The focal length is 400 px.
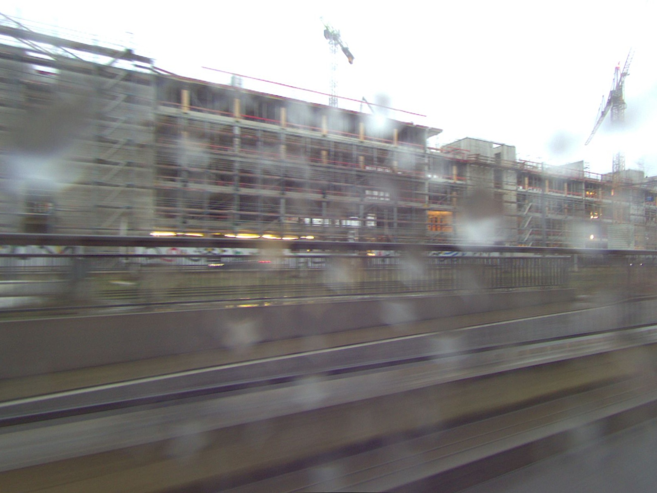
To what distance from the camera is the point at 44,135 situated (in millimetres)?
38527

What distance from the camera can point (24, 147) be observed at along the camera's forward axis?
3762cm

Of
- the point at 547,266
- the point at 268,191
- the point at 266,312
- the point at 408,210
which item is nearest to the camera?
the point at 547,266

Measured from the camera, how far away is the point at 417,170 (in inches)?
2312

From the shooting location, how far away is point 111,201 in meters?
40.3

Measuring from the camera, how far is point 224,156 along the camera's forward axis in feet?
149

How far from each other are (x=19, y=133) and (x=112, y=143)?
7.12 metres

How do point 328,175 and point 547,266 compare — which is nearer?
point 547,266

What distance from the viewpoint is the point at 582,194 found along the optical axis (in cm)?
7456

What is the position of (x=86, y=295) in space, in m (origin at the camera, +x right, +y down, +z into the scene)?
(-4.17, 0.81, 7.21)

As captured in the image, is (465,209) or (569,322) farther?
(465,209)

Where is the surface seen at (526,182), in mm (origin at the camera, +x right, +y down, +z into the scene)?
(33740, -10421, 67209)

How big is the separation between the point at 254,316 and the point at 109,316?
2537mm

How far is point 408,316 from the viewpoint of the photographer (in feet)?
32.7

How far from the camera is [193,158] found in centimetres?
4668

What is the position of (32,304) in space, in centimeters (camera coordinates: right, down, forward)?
(-538, 102, 764)

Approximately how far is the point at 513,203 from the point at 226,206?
4607 cm

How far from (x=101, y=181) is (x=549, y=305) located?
43390 millimetres

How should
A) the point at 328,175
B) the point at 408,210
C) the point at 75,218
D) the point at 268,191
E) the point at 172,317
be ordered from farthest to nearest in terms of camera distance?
the point at 408,210, the point at 328,175, the point at 268,191, the point at 75,218, the point at 172,317

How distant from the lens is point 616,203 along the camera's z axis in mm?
30827

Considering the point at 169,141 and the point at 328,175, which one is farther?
the point at 328,175

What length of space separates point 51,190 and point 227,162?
698 inches

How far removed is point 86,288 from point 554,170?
7823 cm
